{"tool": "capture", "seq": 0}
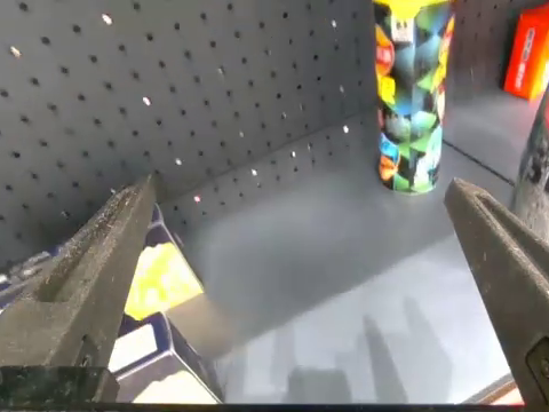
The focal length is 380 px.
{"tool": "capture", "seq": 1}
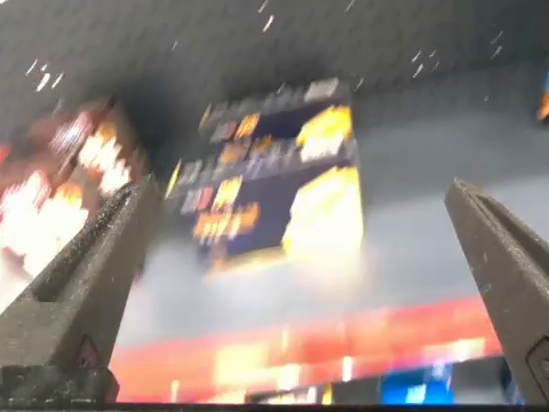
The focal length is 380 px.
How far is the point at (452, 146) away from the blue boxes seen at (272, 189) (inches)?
10.3 inches

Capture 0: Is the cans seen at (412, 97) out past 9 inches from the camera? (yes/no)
yes

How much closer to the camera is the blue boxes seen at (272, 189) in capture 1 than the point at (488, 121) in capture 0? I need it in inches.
6.4 inches

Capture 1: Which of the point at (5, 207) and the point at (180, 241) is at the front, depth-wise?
the point at (5, 207)

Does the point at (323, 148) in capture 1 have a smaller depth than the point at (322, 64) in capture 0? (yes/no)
yes

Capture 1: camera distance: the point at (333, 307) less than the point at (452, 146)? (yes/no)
yes

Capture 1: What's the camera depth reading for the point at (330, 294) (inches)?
12.7 inches

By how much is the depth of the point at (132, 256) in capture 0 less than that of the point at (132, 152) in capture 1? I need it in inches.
12.6 inches

